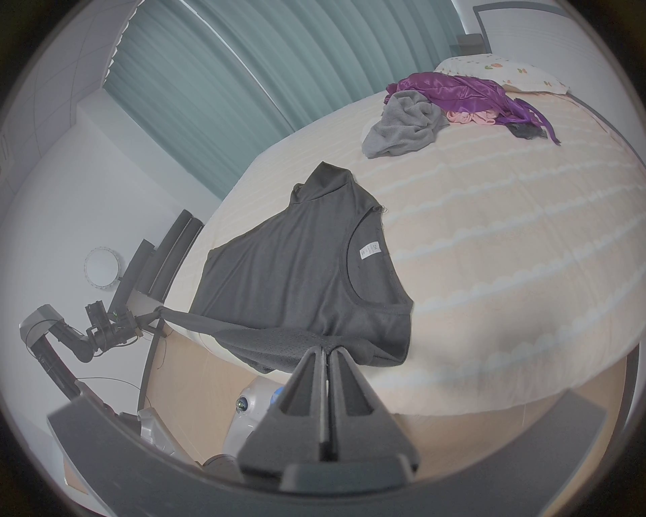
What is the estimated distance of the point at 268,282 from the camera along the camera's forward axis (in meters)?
0.336

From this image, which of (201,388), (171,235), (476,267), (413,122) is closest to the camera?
(476,267)

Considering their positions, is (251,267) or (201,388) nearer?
(251,267)

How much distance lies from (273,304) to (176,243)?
7.645 feet

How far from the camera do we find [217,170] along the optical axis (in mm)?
1911

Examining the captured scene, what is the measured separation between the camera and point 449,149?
28.0 cm

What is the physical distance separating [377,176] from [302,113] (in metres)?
1.452

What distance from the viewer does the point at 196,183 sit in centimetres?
201.6

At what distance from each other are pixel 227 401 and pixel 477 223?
4.247 feet

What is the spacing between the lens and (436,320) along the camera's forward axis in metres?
0.166

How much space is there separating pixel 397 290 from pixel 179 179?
110.76 inches

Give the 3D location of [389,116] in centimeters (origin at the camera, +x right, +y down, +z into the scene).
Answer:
(15.3, -32.6, 31.9)

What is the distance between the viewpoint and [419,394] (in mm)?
137

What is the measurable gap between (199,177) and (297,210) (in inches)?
99.60

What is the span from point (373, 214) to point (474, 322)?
21.7 cm

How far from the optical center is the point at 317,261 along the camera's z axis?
0.978 feet

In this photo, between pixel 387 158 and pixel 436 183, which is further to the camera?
pixel 387 158

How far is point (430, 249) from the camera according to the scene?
212 millimetres

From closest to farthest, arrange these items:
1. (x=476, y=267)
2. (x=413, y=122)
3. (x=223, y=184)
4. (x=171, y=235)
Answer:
1. (x=476, y=267)
2. (x=413, y=122)
3. (x=171, y=235)
4. (x=223, y=184)

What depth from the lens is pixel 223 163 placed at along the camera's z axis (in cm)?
182.0

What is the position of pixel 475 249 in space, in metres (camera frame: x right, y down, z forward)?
(0.192, -0.011, 0.176)

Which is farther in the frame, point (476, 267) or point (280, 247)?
point (280, 247)

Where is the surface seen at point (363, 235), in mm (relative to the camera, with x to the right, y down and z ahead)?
(66, -38, 278)
